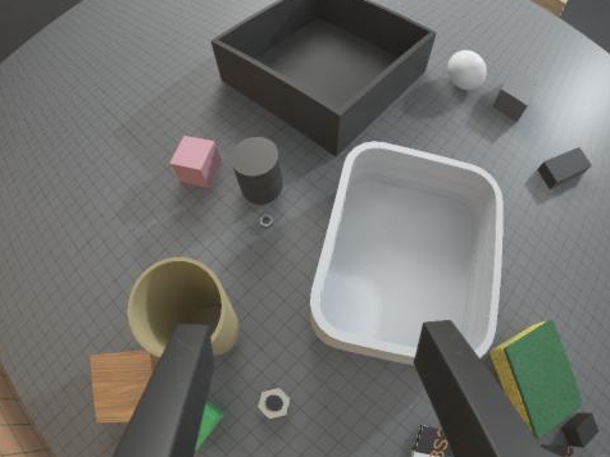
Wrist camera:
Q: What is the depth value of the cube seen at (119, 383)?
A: 25.7 cm.
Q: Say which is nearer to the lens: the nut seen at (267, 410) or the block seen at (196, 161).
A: The nut.
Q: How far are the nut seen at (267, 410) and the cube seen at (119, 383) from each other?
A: 13.1 cm.
